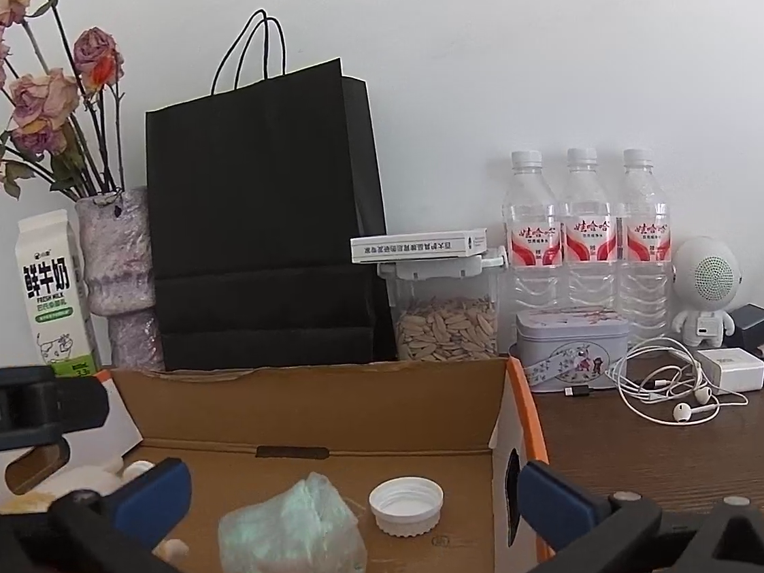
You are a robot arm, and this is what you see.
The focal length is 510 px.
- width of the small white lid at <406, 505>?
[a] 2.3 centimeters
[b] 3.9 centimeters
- [b]
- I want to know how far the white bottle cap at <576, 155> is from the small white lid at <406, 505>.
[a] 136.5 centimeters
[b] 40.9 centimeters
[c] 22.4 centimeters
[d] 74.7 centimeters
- [b]
